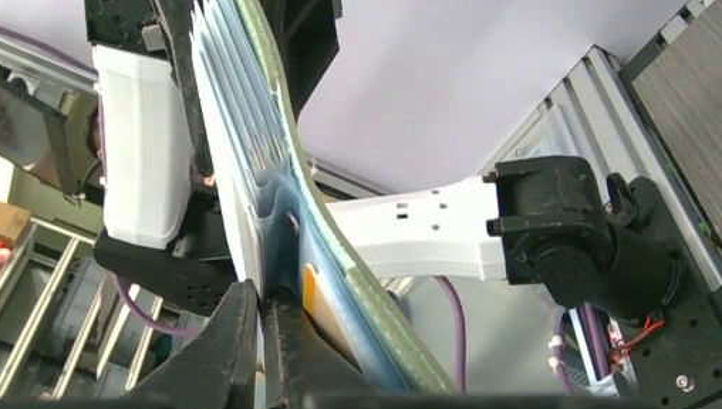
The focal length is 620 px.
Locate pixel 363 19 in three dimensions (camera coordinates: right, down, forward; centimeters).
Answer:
(0.0, -20.3, 68.5)

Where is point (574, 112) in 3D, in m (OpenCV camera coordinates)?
(0.223, -0.097, 0.694)

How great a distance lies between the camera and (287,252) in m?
0.132

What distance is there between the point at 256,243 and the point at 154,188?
31.7 centimetres

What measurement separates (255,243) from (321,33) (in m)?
0.118

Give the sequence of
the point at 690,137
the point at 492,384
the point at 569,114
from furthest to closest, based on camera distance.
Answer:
the point at 569,114
the point at 492,384
the point at 690,137

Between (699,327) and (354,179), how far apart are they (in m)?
0.474

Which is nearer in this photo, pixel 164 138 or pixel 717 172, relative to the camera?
pixel 164 138

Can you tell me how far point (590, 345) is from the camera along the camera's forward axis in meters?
0.533

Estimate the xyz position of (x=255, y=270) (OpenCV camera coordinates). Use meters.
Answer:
(-0.024, 0.015, 0.137)

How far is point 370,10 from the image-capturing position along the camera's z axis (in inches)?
26.70

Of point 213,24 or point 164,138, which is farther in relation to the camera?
point 164,138

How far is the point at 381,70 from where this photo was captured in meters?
0.727

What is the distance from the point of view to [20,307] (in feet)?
12.323

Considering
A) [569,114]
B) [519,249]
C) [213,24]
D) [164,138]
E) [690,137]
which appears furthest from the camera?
[569,114]

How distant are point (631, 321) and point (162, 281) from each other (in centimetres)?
35.3

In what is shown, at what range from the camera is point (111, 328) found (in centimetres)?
383.8

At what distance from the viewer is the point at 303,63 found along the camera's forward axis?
0.224 metres

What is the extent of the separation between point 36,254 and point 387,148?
394.6cm

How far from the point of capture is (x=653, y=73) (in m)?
0.610

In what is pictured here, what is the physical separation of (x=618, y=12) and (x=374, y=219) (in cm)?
39.9

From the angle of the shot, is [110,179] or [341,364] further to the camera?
[110,179]

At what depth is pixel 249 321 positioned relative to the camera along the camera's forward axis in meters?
0.112
